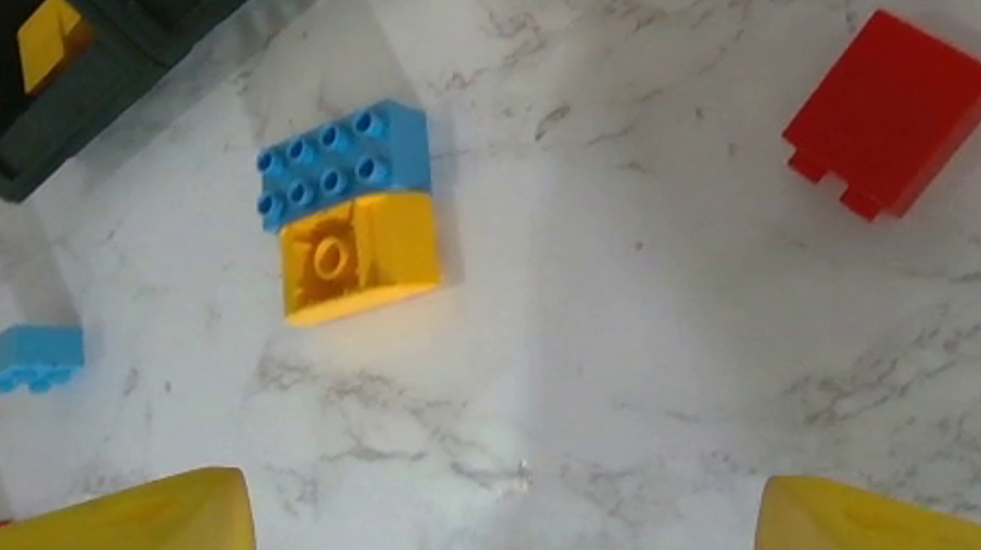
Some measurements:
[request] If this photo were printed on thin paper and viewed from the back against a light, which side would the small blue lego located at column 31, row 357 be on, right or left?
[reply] right
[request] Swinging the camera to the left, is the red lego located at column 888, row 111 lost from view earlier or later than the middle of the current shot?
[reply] earlier
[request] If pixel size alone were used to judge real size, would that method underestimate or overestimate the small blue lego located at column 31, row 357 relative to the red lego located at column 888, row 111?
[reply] underestimate
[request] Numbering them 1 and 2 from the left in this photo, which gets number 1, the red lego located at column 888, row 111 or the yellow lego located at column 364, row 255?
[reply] the yellow lego
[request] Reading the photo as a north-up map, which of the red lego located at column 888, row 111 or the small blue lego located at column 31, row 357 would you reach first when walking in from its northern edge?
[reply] the red lego
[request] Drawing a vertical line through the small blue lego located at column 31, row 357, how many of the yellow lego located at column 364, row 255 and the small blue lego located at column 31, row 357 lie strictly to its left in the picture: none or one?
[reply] none
